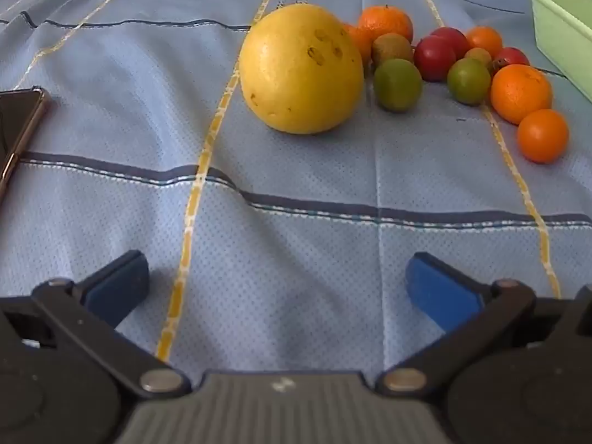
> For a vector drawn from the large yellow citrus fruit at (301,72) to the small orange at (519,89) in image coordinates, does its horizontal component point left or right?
right
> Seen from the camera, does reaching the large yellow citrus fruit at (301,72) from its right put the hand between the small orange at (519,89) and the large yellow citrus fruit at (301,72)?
yes
